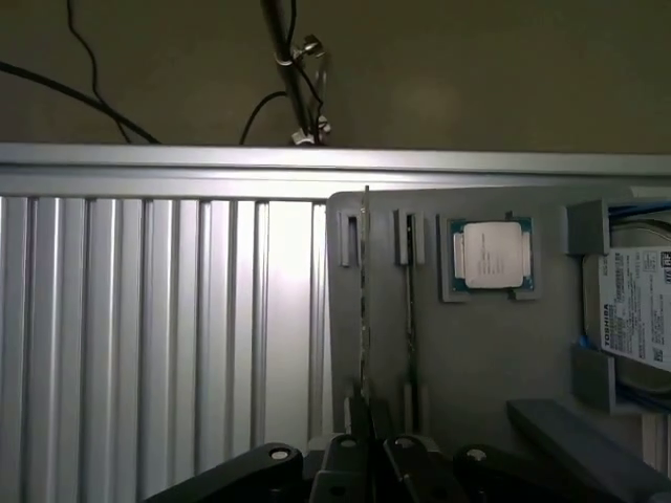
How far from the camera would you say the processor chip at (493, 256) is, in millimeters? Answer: 260 millimeters
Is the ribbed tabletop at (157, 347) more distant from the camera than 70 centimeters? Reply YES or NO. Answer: NO
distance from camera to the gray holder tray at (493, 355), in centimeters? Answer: 27.1 centimeters
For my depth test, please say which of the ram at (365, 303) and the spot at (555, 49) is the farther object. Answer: the spot at (555, 49)
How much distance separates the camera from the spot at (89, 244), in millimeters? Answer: 288 millimeters
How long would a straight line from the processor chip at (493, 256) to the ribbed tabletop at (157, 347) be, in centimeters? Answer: 23.2 centimeters
